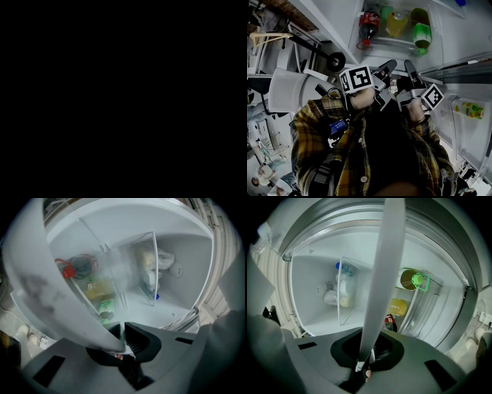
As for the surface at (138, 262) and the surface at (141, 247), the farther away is the surface at (138, 262).
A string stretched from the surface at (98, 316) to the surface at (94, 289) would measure 17.3 cm.
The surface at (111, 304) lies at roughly 37.3 cm from the camera.
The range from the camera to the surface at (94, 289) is 27.6 cm.
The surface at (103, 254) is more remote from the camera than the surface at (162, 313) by 7.2 cm.
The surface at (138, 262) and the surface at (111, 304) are 38.5 cm apart.
